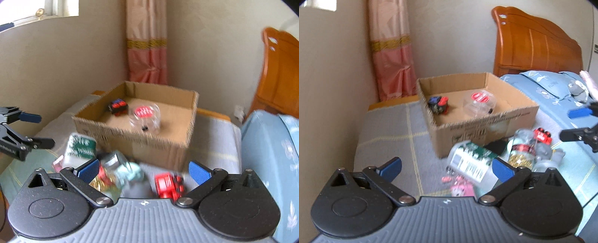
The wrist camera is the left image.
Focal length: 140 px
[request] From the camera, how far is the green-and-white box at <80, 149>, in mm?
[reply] About 251 millimeters.
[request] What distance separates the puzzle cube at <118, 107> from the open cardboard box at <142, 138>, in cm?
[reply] About 17.0 centimeters.
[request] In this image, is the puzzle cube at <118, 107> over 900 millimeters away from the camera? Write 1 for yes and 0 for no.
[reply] 0
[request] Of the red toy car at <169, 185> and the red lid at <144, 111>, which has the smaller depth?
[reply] The red toy car.
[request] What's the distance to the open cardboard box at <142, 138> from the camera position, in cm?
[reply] About 24.0 centimeters.
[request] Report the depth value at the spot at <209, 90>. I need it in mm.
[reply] About 998 millimeters.
